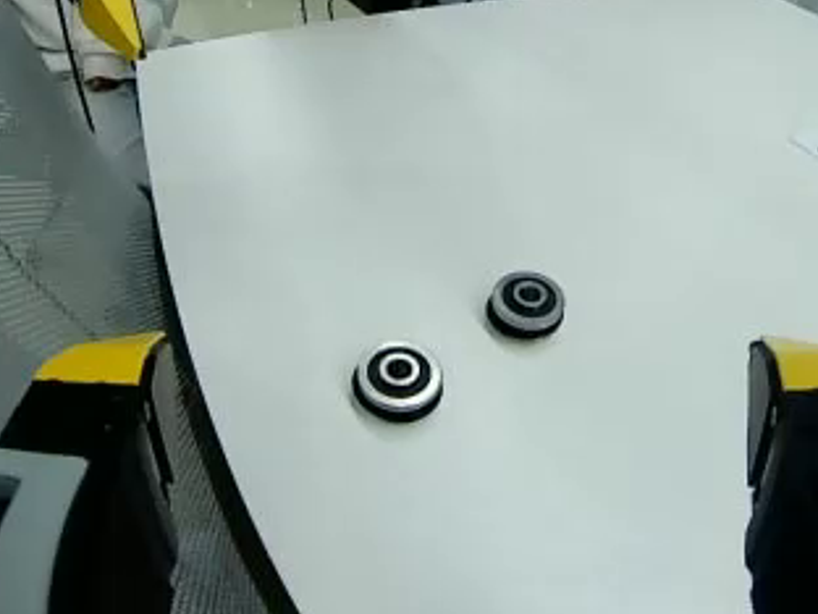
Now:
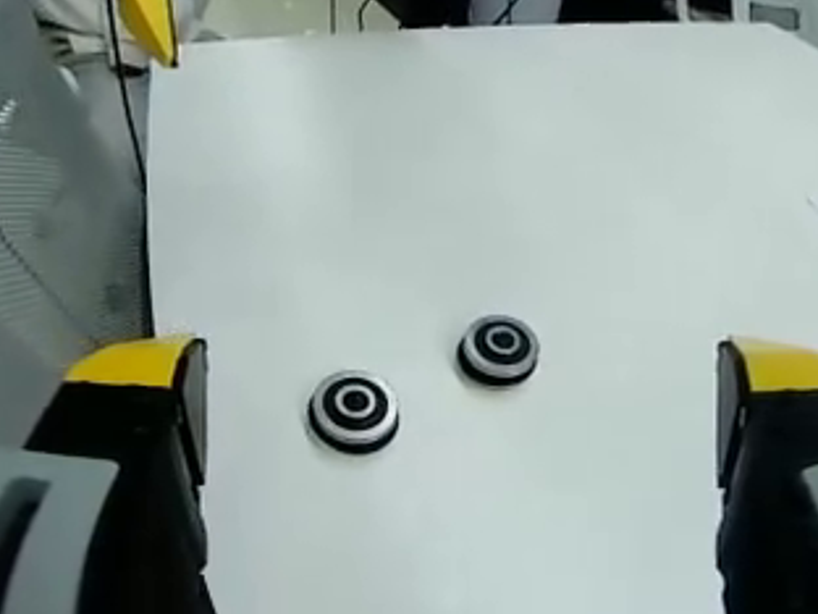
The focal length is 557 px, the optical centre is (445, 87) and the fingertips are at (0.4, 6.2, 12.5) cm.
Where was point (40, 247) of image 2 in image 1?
[54, 261]
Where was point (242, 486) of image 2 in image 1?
[294, 464]
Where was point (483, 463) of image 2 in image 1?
[527, 416]
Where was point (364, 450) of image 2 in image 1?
[410, 417]
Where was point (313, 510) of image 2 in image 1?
[363, 482]
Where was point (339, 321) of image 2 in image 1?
[357, 297]
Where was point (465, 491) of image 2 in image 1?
[513, 446]
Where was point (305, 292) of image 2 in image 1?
[324, 271]
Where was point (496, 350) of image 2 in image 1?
[524, 304]
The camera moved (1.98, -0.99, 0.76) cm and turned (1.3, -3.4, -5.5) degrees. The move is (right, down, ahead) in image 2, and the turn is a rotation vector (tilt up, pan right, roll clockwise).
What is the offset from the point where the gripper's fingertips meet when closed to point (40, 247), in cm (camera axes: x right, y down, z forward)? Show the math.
In image 1: (54, 261)
Lens distortion: too large to triangulate
Depth by eye: about 24.0 cm
Right of the camera: about -22.6 cm
Down from the camera: about 9.0 cm
Offset = (right, down, depth) - fingertips = (-22.6, 9.0, 24.0) - (0.4, 6.2, 12.5) = (-23.0, 2.8, 11.5) cm
Would closing now pinch that exact spot? no
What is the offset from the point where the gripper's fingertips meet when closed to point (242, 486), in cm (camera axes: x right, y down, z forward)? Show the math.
In image 1: (294, 464)
Lens distortion: too large to triangulate
Depth by eye: about 19.5 cm
Right of the camera: about -9.4 cm
Down from the camera: about 18.4 cm
Offset = (right, down, depth) - fingertips = (-9.4, 18.4, 19.5) - (0.4, 6.2, 12.5) = (-9.8, 12.2, 7.0) cm
Would closing now pinch that exact spot? no
